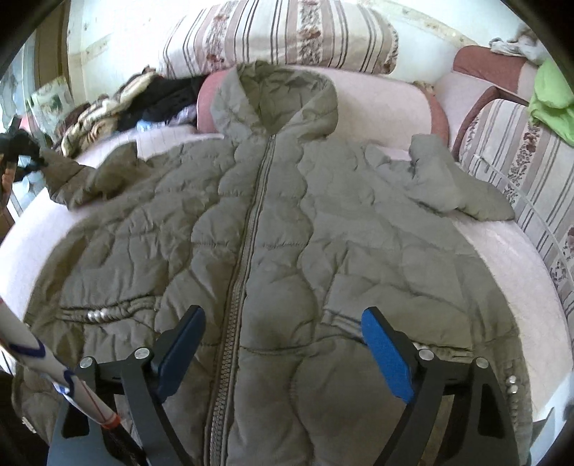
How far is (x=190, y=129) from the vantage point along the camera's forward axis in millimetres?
568

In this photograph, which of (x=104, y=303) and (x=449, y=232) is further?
(x=449, y=232)

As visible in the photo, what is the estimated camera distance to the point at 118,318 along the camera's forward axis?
0.415 ft

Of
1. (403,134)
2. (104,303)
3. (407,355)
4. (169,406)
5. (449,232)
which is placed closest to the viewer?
(407,355)

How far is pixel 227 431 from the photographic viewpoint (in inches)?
3.44

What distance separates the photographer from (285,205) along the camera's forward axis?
0.826 ft

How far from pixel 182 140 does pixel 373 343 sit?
0.63 m

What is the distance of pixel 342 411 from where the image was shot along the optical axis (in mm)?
93

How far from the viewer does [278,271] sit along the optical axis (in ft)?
0.57

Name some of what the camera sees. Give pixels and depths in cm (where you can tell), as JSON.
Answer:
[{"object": "green cloth", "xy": [553, 96]}, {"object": "white rod", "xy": [43, 373]}, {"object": "striped cushion", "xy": [520, 151]}, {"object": "olive quilted hooded jacket", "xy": [272, 244], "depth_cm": 20.0}, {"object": "pink bed", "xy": [509, 258]}]

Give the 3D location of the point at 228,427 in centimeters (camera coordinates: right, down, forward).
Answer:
(-3.1, 10.0, 9.0)

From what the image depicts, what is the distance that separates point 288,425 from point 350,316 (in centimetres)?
8.2

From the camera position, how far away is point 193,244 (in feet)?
0.63

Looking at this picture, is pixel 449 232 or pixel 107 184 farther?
pixel 107 184

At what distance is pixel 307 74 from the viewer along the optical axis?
415 mm

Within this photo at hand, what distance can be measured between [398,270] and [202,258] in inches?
6.75

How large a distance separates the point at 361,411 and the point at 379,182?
31.0 cm

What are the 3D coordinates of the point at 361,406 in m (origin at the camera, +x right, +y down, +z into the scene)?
(0.044, 0.089, 0.094)
